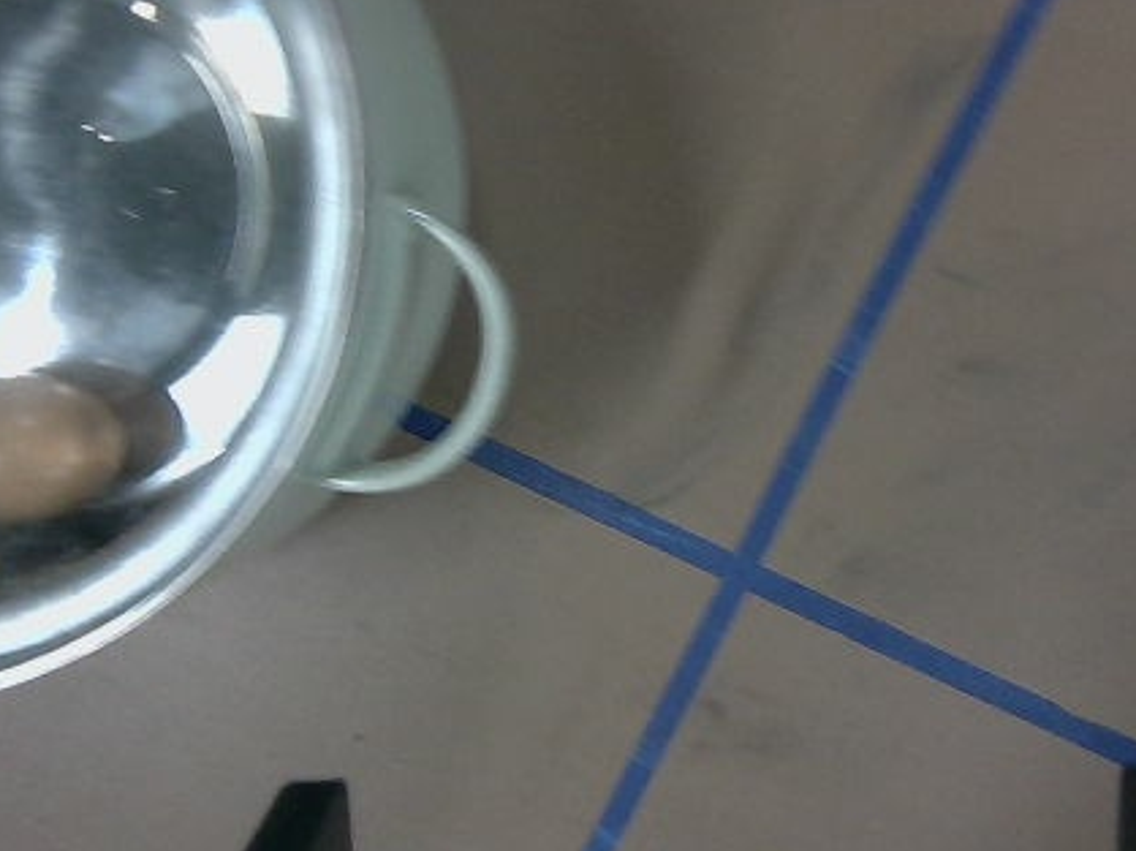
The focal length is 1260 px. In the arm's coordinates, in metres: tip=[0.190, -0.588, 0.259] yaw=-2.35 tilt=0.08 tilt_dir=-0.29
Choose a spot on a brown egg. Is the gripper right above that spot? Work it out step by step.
Brown egg: pixel (23, 449)
Going straight down, the gripper lands at: (700, 491)
Error right in the picture ≈ -0.180 m
Error up in the picture ≈ 0.027 m
Picture right, in the arm's axes = (cos(yaw), sin(yaw)) = (cos(-2.35), sin(-2.35)) = (-0.703, -0.711)
Picture up, in the arm's axes = (-sin(yaw), cos(yaw)) = (0.711, -0.703)
Move = error right × picture right + error up × picture up = -0.180 × (-0.703, -0.711) + 0.027 × (0.711, -0.703) = (0.146, 0.109) m
Target = tip + move = (0.190, -0.588) + (0.146, 0.109) = (0.336, -0.479) m
Length of the move = √(0.146² + 0.109²) = 0.182 m
Lined up (within 0.02 m)? 0.182 ≥ 0.02, so no
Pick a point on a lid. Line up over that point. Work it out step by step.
Lid: pixel (61, 131)
Going straight down, the gripper lands at: (700, 491)
Error right in the picture ≈ -0.183 m
Error up in the picture ≈ 0.116 m
Picture right, in the arm's axes = (cos(yaw), sin(yaw)) = (cos(-2.35), sin(-2.35)) = (-0.703, -0.711)
Picture up, in the arm's axes = (-sin(yaw), cos(yaw)) = (0.711, -0.703)
Move = error right × picture right + error up × picture up = -0.183 × (-0.703, -0.711) + 0.116 × (0.711, -0.703) = (0.211, 0.049) m
Target = tip + move = (0.190, -0.588) + (0.211, 0.049) = (0.401, -0.539) m
Length of the move = √(0.211² + 0.049²) = 0.217 m
Lined up before the move (within 0.02 m)? 0.217 ≥ 0.02, so no
